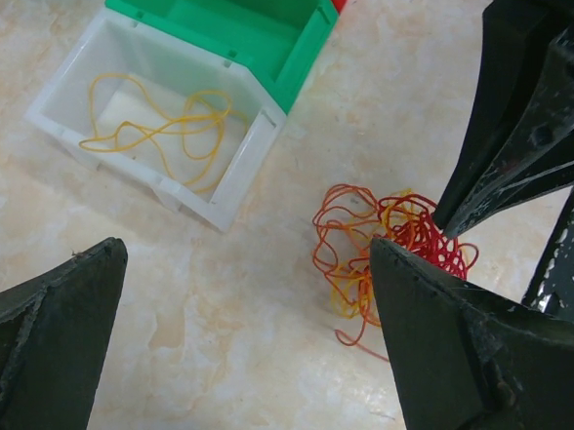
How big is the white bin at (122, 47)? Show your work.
True size ≈ 18.3 cm
Opposite edges: (63, 64), (260, 165)
Size in the image = √((260 − 63)² + (165 − 64)²) = 221 px
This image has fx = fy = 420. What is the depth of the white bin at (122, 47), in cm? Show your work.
Depth = focal length × true size ÷ size in the image = 420 × 18.3 ÷ 221 = 34.8 cm
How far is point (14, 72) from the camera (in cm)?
43.4
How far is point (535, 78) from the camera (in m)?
0.170
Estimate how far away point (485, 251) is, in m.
0.373
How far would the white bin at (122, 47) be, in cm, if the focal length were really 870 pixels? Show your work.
Depth = focal length × true size ÷ size in the image = 870 × 18.3 ÷ 221 = 72.0 cm
